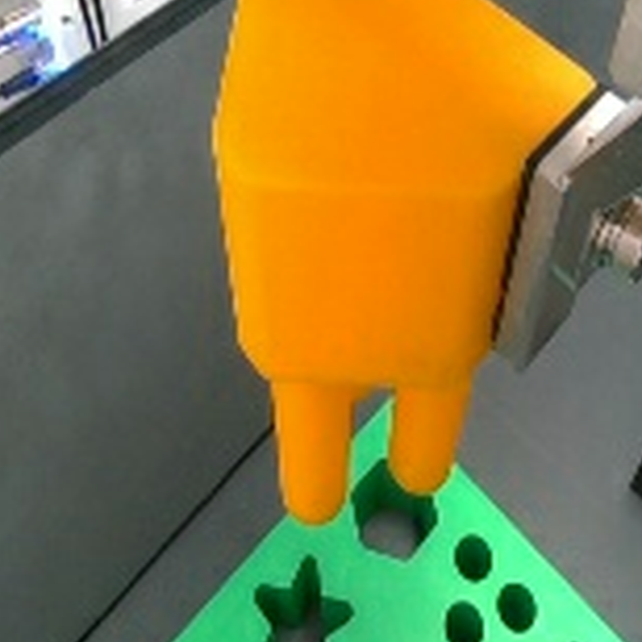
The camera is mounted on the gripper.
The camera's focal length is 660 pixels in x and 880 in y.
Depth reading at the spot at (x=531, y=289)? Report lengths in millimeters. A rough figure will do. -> 116 mm
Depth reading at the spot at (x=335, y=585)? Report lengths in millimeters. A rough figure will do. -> 372 mm
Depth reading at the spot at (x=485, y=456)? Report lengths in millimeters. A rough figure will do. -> 460 mm
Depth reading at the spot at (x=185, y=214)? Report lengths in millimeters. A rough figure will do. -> 446 mm
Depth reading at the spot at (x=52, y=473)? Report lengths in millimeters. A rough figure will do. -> 403 mm
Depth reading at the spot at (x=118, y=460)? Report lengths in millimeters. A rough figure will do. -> 424 mm
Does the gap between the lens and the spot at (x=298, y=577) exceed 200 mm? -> yes
